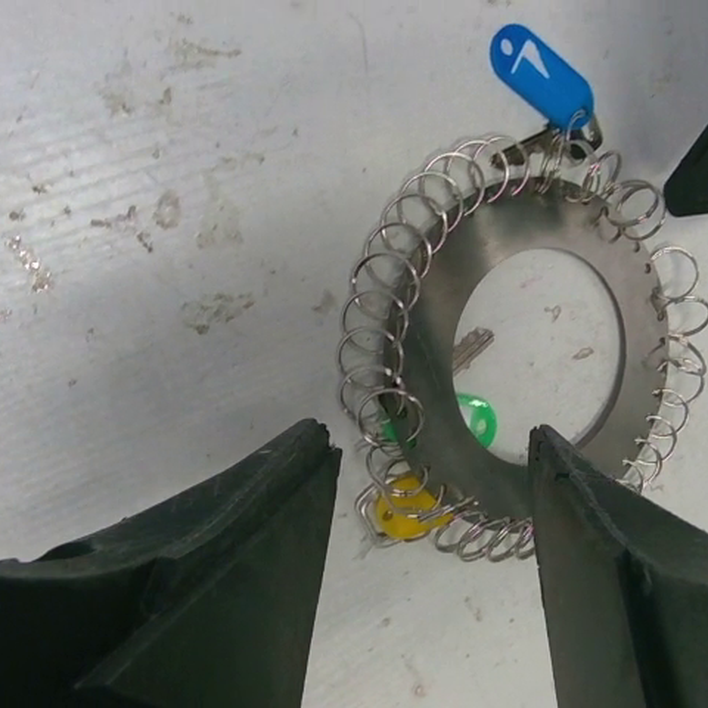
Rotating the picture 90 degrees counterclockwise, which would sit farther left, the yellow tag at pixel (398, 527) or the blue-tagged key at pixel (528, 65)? The blue-tagged key
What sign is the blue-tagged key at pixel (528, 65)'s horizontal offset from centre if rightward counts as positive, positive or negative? Positive
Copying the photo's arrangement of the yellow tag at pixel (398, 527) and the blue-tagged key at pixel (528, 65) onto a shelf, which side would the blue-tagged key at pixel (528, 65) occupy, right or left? Right
